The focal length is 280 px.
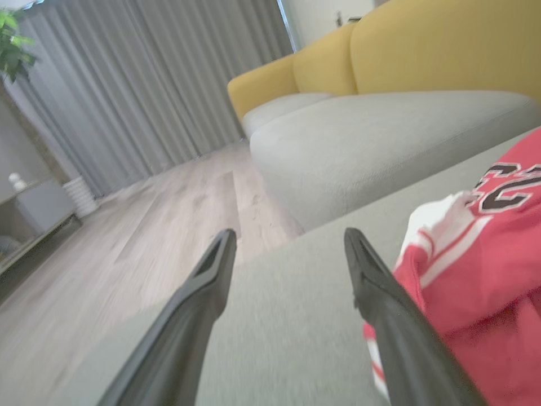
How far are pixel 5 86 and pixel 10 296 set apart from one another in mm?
2033

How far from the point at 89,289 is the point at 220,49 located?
2872mm

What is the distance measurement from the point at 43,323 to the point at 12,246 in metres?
1.13

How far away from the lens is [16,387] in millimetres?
870

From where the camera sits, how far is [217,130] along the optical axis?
3487 millimetres

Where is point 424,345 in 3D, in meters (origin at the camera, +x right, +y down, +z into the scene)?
(0.035, 0.032, 0.058)

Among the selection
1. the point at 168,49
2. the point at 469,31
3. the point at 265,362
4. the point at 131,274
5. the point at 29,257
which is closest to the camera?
the point at 265,362

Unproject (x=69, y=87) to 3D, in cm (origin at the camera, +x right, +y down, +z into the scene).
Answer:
(-218.9, -126.0, 309.8)

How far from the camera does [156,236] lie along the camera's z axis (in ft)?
5.26

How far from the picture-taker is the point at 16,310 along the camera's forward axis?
55.93 inches

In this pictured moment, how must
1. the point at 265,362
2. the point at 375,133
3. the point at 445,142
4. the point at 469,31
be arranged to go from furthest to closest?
the point at 469,31
the point at 375,133
the point at 445,142
the point at 265,362

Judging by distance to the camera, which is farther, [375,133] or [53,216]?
[53,216]

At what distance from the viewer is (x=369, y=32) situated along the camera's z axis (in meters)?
1.21

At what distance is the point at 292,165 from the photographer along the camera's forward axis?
78.3cm

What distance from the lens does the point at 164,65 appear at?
317.6 cm

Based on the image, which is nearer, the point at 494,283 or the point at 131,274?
the point at 494,283

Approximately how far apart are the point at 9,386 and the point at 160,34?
328.6cm

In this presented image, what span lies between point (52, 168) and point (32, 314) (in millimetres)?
1927

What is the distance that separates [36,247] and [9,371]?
186.9cm

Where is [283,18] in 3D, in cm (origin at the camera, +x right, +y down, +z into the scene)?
(14.6, -211.0, 319.9)

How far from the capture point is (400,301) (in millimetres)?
70

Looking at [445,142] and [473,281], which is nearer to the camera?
[473,281]

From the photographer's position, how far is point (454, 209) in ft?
0.68
